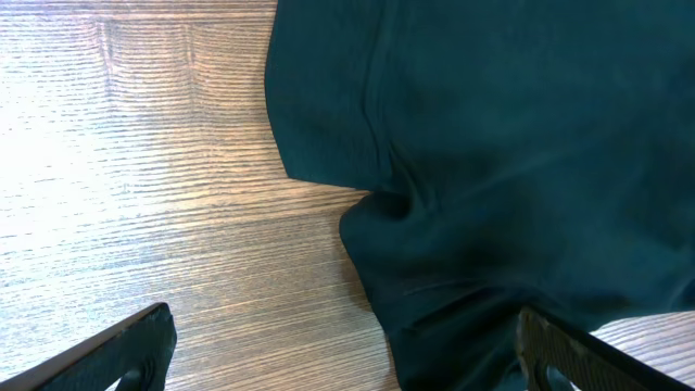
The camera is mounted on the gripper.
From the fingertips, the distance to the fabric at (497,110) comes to 19.6 centimetres.
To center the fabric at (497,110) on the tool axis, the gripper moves 10.1 centimetres to the right and 2.1 centimetres up.
